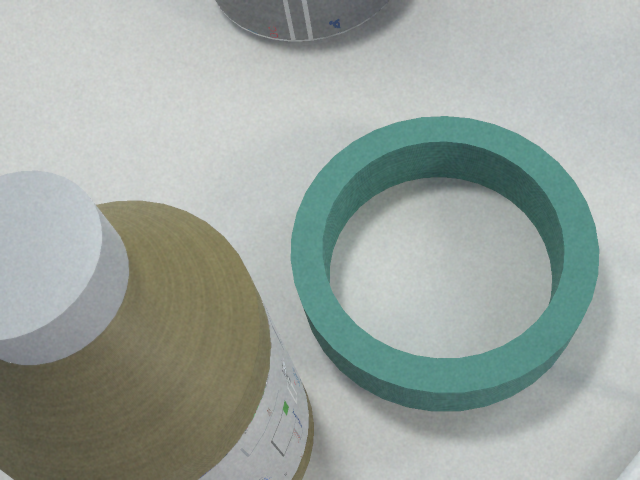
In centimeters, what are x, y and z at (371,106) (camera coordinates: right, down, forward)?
(2.0, -5.2, 29.8)

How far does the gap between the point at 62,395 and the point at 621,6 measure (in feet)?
0.876

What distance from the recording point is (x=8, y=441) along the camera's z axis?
0.145 m

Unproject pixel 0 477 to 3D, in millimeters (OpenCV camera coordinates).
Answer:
(-104, 78, 251)

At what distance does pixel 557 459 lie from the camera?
0.235 metres

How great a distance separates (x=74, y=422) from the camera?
138mm

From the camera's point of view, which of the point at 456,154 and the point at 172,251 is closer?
the point at 172,251

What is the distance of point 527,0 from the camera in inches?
12.30

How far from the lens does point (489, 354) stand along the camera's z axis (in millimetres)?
227

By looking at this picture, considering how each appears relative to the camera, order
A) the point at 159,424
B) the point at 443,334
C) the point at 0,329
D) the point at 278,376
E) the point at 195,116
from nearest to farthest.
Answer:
the point at 0,329
the point at 159,424
the point at 278,376
the point at 443,334
the point at 195,116

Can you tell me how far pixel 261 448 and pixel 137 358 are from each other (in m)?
0.056

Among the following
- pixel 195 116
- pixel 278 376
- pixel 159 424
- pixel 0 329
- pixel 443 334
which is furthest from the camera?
pixel 195 116

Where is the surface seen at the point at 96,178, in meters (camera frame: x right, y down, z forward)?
(-0.087, -0.024, 0.298)

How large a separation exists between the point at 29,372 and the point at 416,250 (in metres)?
0.162

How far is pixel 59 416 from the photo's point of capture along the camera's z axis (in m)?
0.137

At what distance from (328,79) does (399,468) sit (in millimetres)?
153

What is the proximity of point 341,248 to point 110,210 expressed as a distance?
0.126 meters

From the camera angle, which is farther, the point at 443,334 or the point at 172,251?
the point at 443,334

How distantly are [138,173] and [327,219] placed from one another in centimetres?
8.7

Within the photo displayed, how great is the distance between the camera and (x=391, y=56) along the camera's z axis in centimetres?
30.8

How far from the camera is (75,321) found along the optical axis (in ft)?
0.398

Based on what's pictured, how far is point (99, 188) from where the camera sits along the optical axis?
29.5 cm

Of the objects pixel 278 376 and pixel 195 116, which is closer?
pixel 278 376
